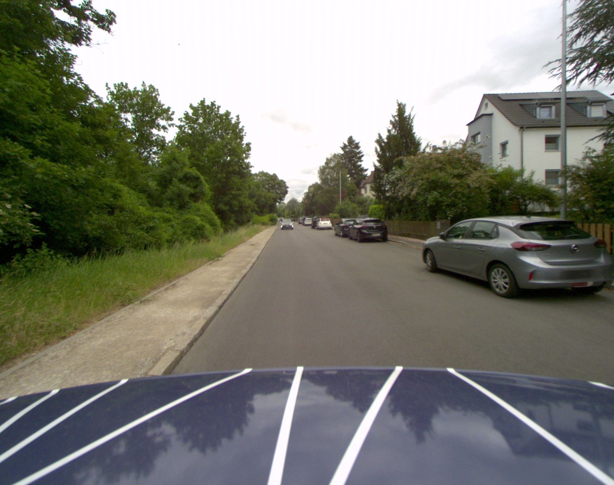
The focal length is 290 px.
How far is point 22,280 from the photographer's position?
579 cm

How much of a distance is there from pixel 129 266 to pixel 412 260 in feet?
28.4

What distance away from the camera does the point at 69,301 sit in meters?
4.86

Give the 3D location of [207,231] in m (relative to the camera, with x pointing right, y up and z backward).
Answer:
(-6.08, 0.72, -17.65)

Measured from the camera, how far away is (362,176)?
75.9 meters

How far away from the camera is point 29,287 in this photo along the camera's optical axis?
522 cm

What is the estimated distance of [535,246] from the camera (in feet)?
16.0

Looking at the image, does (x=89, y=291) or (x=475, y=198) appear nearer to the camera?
(x=89, y=291)

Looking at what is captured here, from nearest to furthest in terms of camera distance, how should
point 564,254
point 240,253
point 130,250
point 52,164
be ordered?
point 564,254
point 52,164
point 130,250
point 240,253

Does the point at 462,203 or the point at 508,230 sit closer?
the point at 508,230

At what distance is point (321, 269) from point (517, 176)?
60.6ft

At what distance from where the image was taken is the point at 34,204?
20.8ft

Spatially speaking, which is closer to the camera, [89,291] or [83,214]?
[89,291]

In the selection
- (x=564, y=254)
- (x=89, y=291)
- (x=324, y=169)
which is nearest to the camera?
(x=564, y=254)

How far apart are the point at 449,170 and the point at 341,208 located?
2335 centimetres

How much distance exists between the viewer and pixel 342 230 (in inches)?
871

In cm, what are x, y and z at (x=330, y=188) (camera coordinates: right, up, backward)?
(533, 1256, -6744)

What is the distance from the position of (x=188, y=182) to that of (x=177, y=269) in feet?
43.0

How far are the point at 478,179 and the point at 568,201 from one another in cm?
561

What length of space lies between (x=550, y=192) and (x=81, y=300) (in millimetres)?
24819

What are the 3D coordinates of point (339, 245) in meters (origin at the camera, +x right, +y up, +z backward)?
(1.75, -0.16, -16.00)

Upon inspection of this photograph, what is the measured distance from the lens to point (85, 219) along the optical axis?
768 centimetres

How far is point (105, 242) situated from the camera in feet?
30.9
